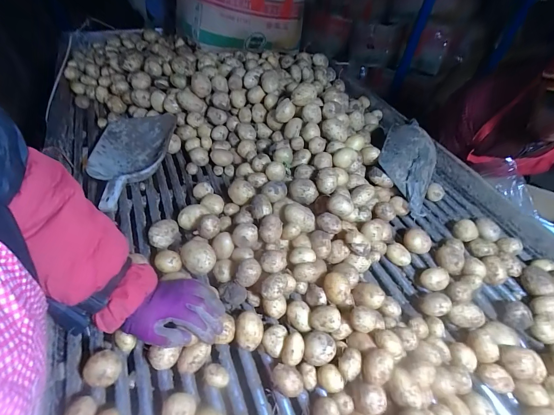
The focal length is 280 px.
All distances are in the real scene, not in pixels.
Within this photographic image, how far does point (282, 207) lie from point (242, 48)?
71.8cm

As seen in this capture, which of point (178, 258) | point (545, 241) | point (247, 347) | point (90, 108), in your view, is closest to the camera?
point (247, 347)

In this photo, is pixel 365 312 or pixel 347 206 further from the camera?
pixel 347 206

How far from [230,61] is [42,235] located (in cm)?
76.5

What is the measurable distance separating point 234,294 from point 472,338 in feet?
1.364

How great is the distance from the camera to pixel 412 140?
692 millimetres

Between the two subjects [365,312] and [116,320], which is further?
[365,312]

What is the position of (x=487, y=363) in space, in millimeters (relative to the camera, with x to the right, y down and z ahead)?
(346, 256, 455)

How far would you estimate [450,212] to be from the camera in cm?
72.2

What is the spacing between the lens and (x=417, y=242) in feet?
1.937

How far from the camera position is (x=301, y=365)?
43.5 centimetres

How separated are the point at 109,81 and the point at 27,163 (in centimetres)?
83.6

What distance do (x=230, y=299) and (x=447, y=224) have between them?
22.30 inches

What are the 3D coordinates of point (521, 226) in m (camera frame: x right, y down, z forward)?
(0.582, 0.046, 0.660)

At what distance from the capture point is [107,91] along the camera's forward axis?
937 mm

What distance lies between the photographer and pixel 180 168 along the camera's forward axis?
767mm

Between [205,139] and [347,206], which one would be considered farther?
[205,139]

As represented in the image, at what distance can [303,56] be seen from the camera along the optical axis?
3.596ft

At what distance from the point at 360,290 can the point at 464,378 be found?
0.643ft

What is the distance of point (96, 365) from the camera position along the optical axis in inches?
15.69

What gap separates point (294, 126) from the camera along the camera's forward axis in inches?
28.21

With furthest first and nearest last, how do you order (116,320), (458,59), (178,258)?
(458,59)
(178,258)
(116,320)

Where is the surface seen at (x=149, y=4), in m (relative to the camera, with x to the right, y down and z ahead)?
(-0.580, -0.927, 1.265)
